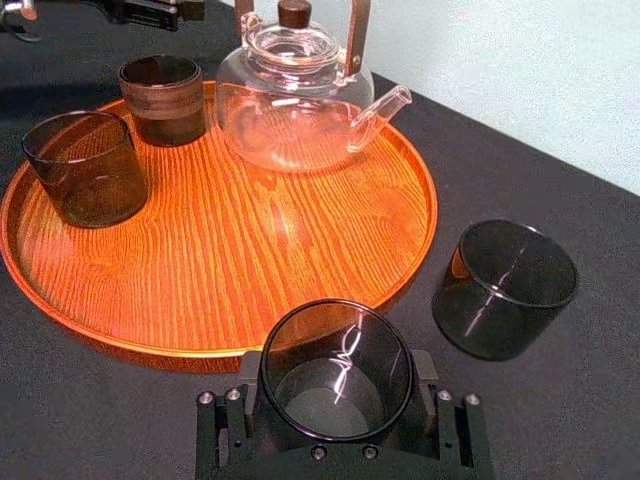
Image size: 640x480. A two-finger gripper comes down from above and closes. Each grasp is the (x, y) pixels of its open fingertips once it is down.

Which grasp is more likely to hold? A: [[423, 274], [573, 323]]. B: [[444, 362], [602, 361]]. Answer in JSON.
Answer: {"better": "A", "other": "slips"}

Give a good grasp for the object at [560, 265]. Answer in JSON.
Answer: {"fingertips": [[434, 254], [569, 331]]}

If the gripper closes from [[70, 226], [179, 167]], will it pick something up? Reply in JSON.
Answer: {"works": false, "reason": "slips"}

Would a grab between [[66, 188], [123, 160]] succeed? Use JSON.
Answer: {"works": false, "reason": "too_narrow"}

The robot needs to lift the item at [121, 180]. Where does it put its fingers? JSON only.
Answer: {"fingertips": [[23, 187], [153, 154]]}

